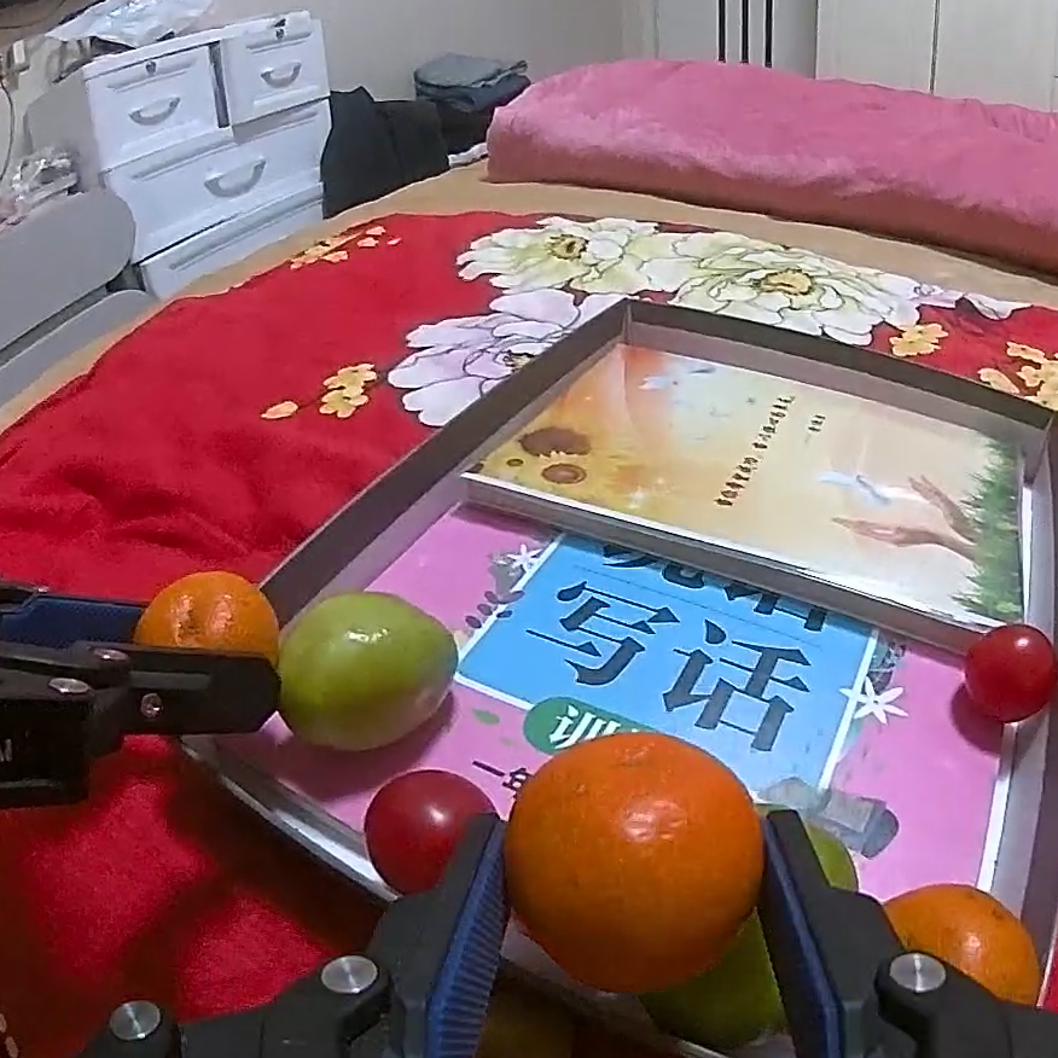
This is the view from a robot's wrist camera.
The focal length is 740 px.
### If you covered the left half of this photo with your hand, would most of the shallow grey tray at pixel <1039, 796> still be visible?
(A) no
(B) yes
(B)

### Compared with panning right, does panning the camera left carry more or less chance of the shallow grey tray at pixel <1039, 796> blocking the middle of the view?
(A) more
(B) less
(B)

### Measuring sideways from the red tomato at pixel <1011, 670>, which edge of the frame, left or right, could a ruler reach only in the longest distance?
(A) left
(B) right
(A)

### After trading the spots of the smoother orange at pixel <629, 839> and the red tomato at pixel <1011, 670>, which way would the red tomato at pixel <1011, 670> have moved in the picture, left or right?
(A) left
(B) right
(A)

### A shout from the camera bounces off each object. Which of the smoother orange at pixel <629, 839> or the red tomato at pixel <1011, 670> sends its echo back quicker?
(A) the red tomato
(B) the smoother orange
(B)

